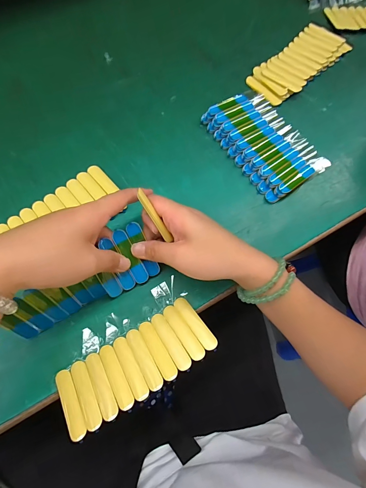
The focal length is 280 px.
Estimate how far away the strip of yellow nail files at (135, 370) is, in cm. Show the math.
Endpoints: (63, 411), (203, 321)
True span: about 16.3 cm
Span in pixels = sqrt((203 - 63)^2 + (411 - 321)^2) = 166 px
Distance = focal length * true span / span in pixels = 280 * 16.3 / 166 = 27.5 cm
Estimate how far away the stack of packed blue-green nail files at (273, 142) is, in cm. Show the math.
Endpoints: (228, 98), (300, 185)
True span: about 14.8 cm
Span in pixels = sqrt((300 - 228)^2 + (185 - 98)^2) = 113 px
Distance = focal length * true span / span in pixels = 280 * 14.8 / 113 = 36.7 cm
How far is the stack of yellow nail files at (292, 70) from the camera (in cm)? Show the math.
Endpoints: (258, 93), (334, 33)
True span: about 14.6 cm
Span in pixels = sqrt((334 - 258)^2 + (93 - 33)^2) = 97 px
Distance = focal length * true span / span in pixels = 280 * 14.6 / 97 = 42.1 cm
